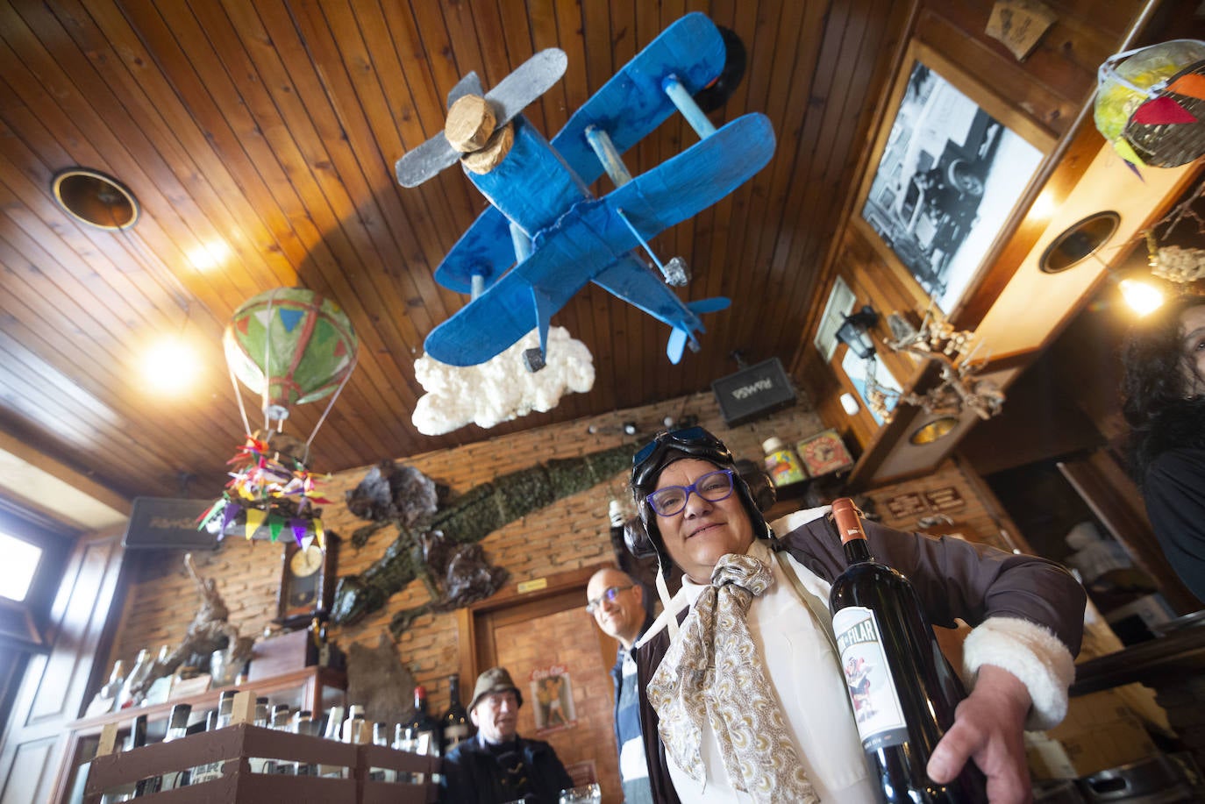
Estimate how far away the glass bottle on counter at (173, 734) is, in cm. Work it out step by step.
Endpoints: (180, 703), (169, 790)
Physical size ~ 23.9 cm
Size in pixels = sqrt((180 - 169)**2 + (790 - 703)**2) = 88 px
Focal length ~ 580 px
Depth = focal length * physical size / size in pixels = 580 * 23.9 / 88 = 157.5 cm
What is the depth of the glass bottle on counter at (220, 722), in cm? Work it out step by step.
Endpoints: (229, 690), (204, 782)
Physical size ~ 27.7 cm
Size in pixels = sqrt((229 - 204)**2 + (782 - 690)**2) = 95 px
Depth = focal length * physical size / size in pixels = 580 * 27.7 / 95 = 169.1 cm
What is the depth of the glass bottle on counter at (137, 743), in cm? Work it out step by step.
Endpoints: (139, 715), (138, 796)
Physical size ~ 22.7 cm
Size in pixels = sqrt((139 - 138)**2 + (796 - 715)**2) = 81 px
Depth = focal length * physical size / size in pixels = 580 * 22.7 / 81 = 162.5 cm
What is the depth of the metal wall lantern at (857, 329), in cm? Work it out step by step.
Endpoints: (864, 305), (864, 359)
Physical size ~ 36.6 cm
Size in pixels = 359 - 305 = 54 px
Depth = focal length * physical size / size in pixels = 580 * 36.6 / 54 = 393.1 cm
